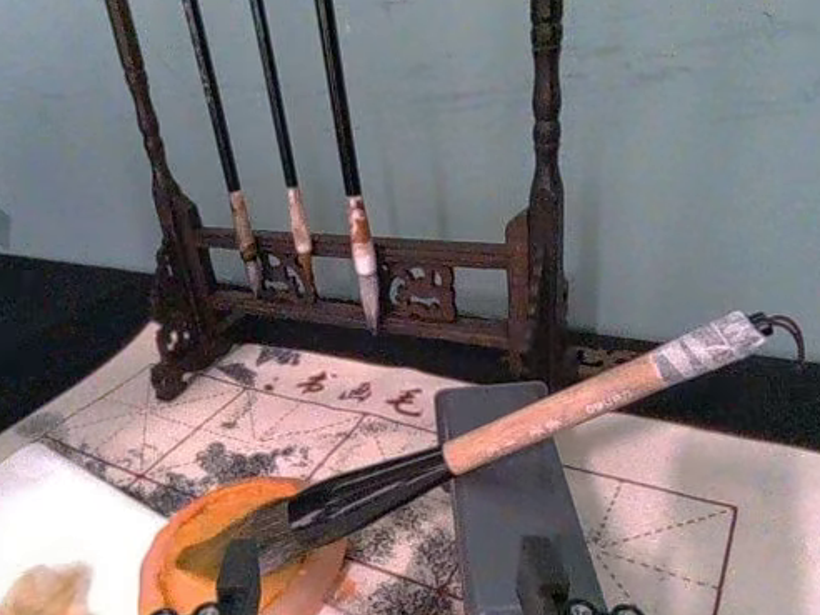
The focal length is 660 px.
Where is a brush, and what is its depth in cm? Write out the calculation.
Pixel: (332, 509)
Edges: (195, 571), (760, 315)
Size in pixels = sqrt((760 - 195)^2 + (571 - 315)^2) = 620 px
Real size: about 23.9 cm
Depth = focal length * real size / size in pixels = 660 * 23.9 / 620 = 25.4 cm
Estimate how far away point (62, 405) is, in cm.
48.4
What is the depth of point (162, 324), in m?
0.450
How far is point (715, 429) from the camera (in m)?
0.343
